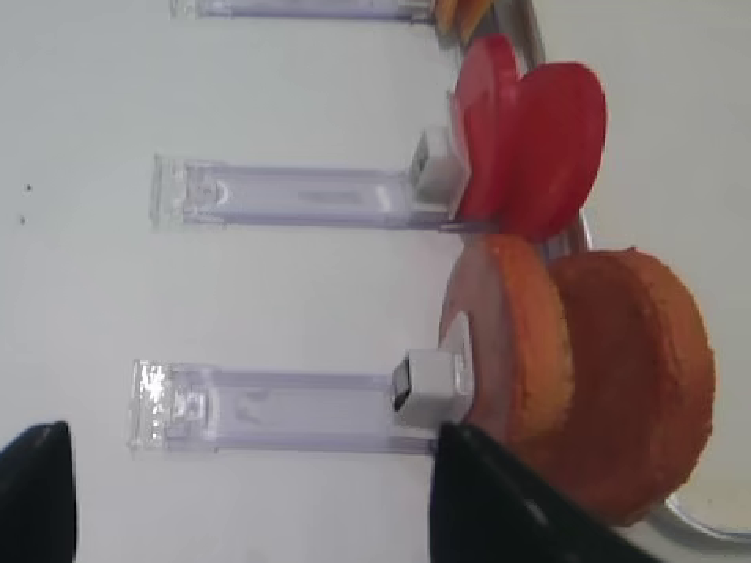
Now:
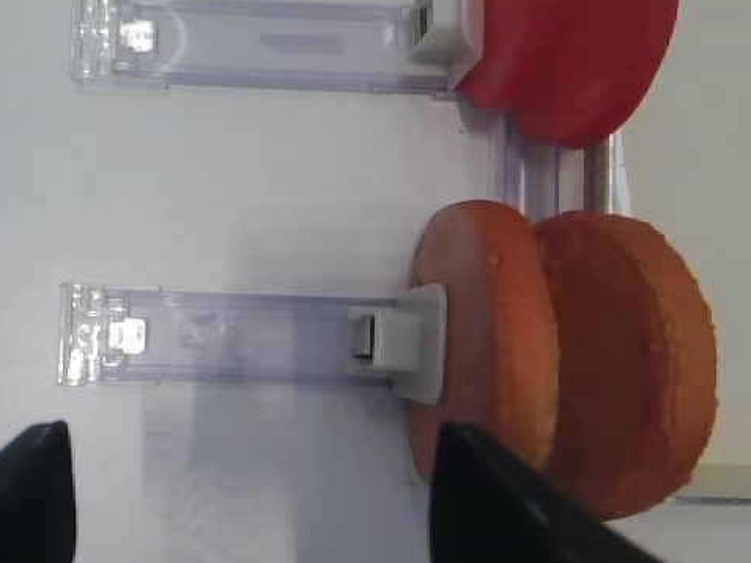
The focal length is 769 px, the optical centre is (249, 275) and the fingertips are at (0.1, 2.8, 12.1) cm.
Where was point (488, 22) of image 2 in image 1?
[471, 151]
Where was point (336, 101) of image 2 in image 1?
[360, 233]
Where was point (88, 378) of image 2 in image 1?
[154, 443]
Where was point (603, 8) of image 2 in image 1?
[553, 124]
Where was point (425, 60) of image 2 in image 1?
[430, 198]
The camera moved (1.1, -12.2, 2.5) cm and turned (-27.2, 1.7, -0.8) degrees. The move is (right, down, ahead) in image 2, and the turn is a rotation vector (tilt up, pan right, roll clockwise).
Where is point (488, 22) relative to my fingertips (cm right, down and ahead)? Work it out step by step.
Same point in image 1: (471, 151)
Lens distortion: small
Corrected for the turn = (471, 151) rotated by (27.2, -1.7, 0.8) degrees = (498, -283)
Disparity in y = -283 - 22 = -305 px
Pixels from centre = -283 - 275 = -558 px
Depth = (focal length * move down - pixels from centre * move ahead) / disparity = (769 * (-12.2) - (-558) * 2.5) / (-305) = (-9381.8 - (-1395)) / (-305) = -7986.8 / (-305) = 26.2 cm
Right of the camera = (x - centre x) * depth / focal length = (488 - 249) * 26.2 / 769 = 8.1 cm
Down from the camera = (y - centre y) * depth / focal length = (22 - 275) * 26.2 / 769 = -8.6 cm
Offset = (right, down, depth) - fingertips = (8.1, -8.6, 26.2) - (0.1, 2.8, 12.1) = (8.0, -11.4, 14.1) cm
Would closing now pinch that exact spot? no
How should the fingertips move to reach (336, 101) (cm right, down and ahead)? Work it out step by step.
Same point in image 1: (360, 233)
Lens distortion: small
Corrected for the turn = (360, 233) rotated by (27.2, -1.7, 0.8) degrees = (355, -172)
Disparity in y = -172 - 101 = -273 px
Pixels from centre = -172 - 275 = -447 px
Depth = (focal length * move down - pixels from centre * move ahead) / disparity = (769 * (-12.2) - (-447) * 2.5) / (-273) = (-9381.8 - (-1117.5)) / (-273) = -8264.3 / (-273) = 30.3 cm
Right of the camera = (x - centre x) * depth / focal length = (336 - 249) * 30.3 / 769 = 3.4 cm
Down from the camera = (y - centre y) * depth / focal length = (101 - 275) * 30.3 / 769 = -6.9 cm
Offset = (right, down, depth) - fingertips = (3.4, -6.9, 30.3) - (0.1, 2.8, 12.1) = (3.3, -9.7, 18.2) cm
Would closing now pinch that exact spot? no
